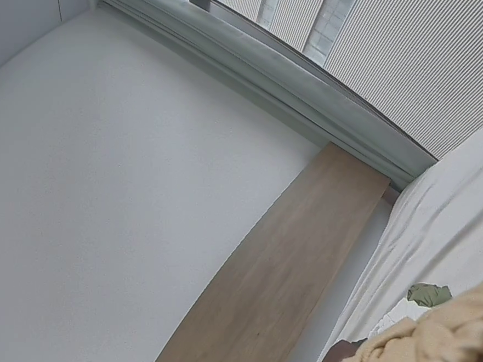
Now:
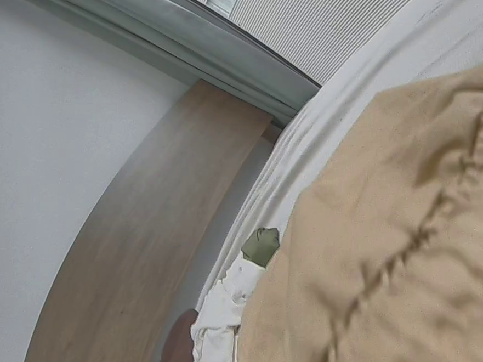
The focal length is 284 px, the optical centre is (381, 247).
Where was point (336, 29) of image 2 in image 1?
[454, 110]
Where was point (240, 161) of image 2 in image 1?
[365, 217]
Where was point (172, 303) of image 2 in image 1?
[303, 333]
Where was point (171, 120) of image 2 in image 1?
[308, 176]
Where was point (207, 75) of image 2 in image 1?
[338, 140]
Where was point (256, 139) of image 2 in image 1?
[378, 199]
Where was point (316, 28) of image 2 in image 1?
[436, 108]
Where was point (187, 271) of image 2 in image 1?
[318, 307]
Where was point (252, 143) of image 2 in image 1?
[374, 203]
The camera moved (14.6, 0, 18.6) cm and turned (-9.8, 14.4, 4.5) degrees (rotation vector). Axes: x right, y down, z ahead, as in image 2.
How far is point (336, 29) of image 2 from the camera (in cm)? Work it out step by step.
In image 1: (454, 110)
Lens distortion: too large to triangulate
Depth ≈ 88.7 cm
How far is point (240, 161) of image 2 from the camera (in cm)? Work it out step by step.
In image 1: (365, 217)
Lens distortion: too large to triangulate
Depth ≈ 105.0 cm
